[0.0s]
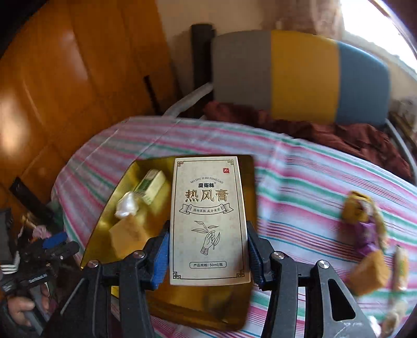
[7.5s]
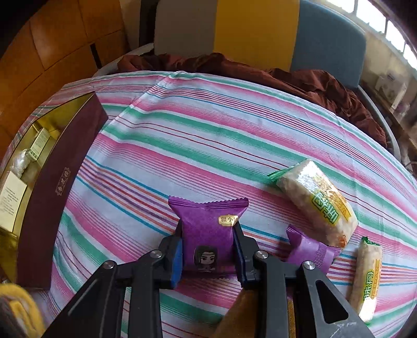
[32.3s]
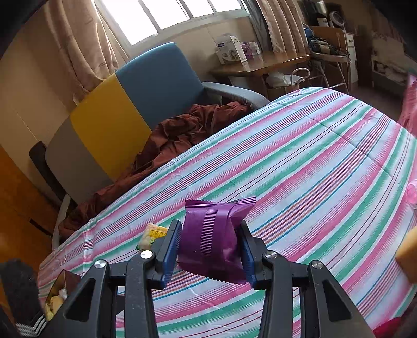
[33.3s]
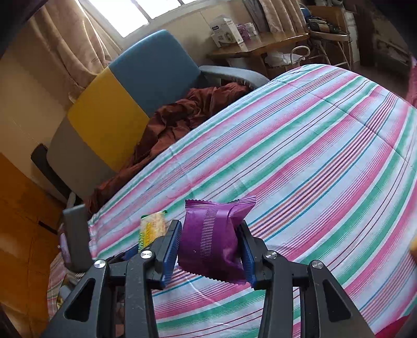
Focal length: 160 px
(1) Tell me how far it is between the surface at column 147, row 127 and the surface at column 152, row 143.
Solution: 2.8 inches.
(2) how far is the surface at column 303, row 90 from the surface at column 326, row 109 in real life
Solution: 3.7 inches.
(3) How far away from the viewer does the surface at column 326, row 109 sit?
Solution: 8.6 inches.
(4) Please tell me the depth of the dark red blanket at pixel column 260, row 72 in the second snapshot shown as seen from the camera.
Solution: 10.0 inches.
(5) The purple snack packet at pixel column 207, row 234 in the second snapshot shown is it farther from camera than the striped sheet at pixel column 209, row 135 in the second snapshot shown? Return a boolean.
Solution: False
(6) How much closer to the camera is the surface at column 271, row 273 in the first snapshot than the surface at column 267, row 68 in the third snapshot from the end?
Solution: 19.7 inches.
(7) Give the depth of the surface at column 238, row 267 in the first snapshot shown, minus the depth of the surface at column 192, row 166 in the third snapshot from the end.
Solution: -2.7 inches.
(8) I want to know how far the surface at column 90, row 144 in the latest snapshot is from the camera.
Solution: 28.2 inches.
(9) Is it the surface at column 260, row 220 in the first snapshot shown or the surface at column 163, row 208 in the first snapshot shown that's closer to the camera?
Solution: The surface at column 260, row 220 in the first snapshot shown.
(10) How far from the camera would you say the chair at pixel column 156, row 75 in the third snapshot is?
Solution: 26.5 inches.
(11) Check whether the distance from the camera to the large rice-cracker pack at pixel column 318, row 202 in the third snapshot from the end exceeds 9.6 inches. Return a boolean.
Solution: False
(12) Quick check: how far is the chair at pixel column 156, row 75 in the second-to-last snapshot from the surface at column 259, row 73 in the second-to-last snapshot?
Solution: 20.5 inches.
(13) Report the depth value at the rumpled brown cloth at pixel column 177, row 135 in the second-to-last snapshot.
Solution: 21.0 inches.
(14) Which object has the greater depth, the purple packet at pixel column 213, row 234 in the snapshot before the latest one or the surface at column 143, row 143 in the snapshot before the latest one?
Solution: The surface at column 143, row 143 in the snapshot before the latest one.
